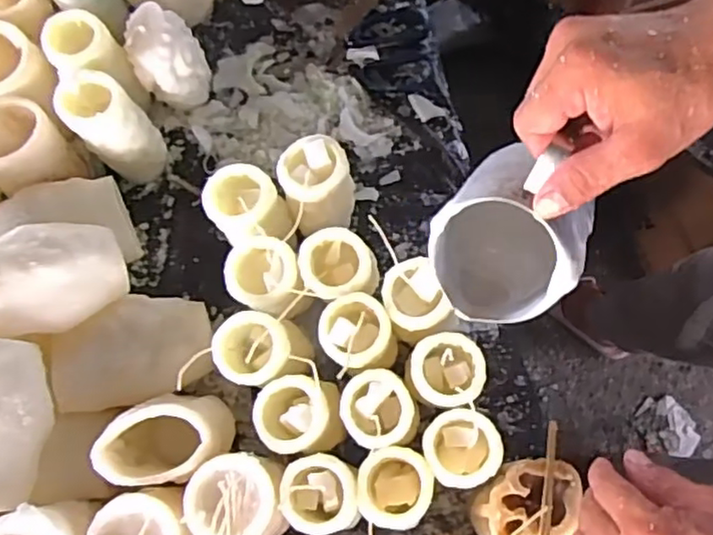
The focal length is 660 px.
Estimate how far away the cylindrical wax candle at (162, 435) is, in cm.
48.0
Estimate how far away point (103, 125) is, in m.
0.526
